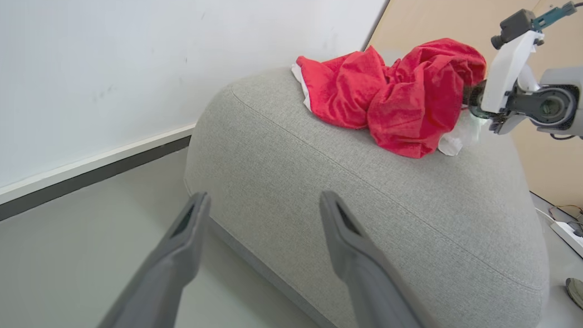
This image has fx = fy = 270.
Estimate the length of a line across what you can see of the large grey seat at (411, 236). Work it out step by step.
True size ≈ 49.9 cm
Edge pixels: (185, 167), (548, 279)
Apparent size = √((548 - 185)² + (279 - 167)²) = 380 px
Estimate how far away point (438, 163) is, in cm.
36.0
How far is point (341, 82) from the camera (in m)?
0.378
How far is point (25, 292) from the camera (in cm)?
38.0
